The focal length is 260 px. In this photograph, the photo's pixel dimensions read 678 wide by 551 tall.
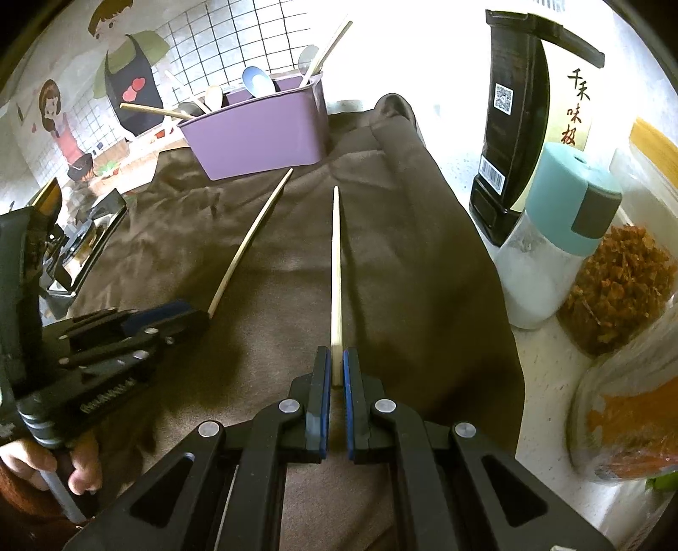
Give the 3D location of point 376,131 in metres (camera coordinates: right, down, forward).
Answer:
(0.044, -0.181, 0.260)

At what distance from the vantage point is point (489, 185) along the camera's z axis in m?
0.175

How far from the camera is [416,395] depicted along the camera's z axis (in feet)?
0.415

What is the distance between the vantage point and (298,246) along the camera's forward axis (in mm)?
216

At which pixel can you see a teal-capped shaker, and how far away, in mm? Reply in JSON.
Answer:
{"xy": [551, 246], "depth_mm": 100}

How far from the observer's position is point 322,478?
0.110 metres

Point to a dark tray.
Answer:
(85, 237)

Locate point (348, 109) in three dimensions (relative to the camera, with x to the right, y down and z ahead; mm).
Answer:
(17, -290, 352)

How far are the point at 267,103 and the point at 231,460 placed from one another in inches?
11.97

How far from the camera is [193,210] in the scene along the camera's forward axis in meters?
0.282

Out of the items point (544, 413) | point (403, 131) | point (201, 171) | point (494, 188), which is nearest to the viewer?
point (544, 413)

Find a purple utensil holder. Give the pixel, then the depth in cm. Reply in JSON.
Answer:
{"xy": [259, 136], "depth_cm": 26.3}

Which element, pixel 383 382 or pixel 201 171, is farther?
pixel 201 171

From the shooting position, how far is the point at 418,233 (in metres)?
0.192

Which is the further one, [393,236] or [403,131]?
[403,131]

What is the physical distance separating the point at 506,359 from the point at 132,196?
60.1 centimetres

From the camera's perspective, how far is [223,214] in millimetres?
265

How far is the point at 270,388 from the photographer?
14.9 cm

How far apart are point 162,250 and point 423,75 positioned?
0.436 metres

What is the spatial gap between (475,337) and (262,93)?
0.356m

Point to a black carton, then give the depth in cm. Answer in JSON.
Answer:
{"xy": [521, 140], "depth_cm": 11.9}
